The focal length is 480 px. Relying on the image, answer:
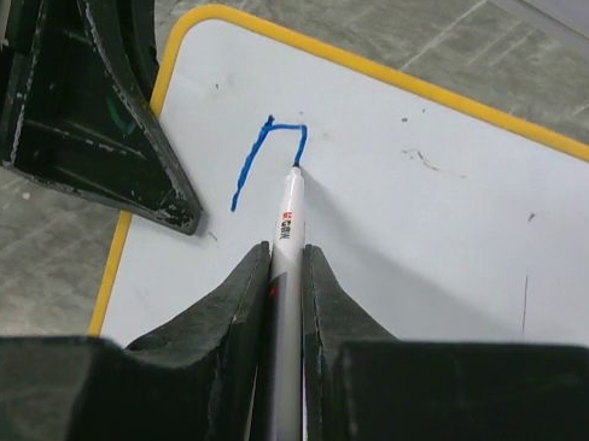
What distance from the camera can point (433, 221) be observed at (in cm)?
19.1

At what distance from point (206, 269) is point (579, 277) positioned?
153 mm

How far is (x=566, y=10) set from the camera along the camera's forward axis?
51.5cm

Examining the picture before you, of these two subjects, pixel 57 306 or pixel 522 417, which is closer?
pixel 522 417

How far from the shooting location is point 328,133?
19.2 cm

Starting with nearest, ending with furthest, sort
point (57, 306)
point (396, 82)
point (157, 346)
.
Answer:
point (157, 346) < point (396, 82) < point (57, 306)

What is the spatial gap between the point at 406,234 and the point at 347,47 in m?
0.353

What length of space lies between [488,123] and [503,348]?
6.46 inches

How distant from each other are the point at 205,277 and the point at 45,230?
0.946 ft

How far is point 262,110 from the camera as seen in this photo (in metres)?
0.194

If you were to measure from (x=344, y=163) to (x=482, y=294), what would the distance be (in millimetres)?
77

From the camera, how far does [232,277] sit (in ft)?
0.382

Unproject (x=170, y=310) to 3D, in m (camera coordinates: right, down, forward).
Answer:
(-0.056, 0.040, 0.217)

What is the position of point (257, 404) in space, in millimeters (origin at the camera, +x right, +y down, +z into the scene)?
(-7, 34, 91)

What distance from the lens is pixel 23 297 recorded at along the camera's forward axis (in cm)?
41.8

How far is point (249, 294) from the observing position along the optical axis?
0.105 m

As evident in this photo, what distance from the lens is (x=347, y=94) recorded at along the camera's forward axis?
18.7 cm

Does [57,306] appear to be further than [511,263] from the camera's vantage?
Yes

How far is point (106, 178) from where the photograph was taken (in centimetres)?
19.9

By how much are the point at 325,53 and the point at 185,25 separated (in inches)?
2.34

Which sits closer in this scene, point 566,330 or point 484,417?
point 484,417

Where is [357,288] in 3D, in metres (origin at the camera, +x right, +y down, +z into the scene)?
(0.027, 0.029, 0.202)

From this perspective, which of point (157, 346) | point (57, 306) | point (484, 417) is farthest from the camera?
point (57, 306)
